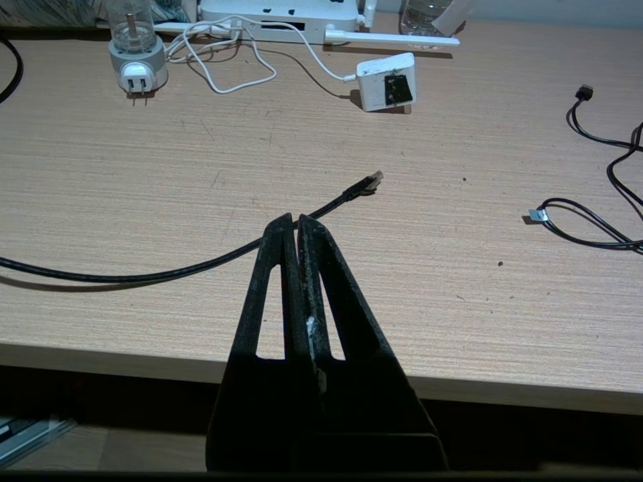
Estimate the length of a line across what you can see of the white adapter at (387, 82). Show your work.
Actual size ≈ 5.0 cm
Edge pixels: (383, 58), (391, 106)
Size in the image = √((391 − 383)² + (106 − 58)²) = 49 px
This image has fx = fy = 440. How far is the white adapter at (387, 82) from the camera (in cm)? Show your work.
Depth = focal length × actual size / size in the image = 440 × 5.0 / 49 = 44.9 cm
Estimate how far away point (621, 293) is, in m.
0.347
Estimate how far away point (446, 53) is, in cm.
57.9
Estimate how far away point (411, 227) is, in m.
0.385
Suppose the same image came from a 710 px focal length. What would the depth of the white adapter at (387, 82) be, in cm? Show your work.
Depth = focal length × actual size / size in the image = 710 × 5.0 / 49 = 72.4 cm
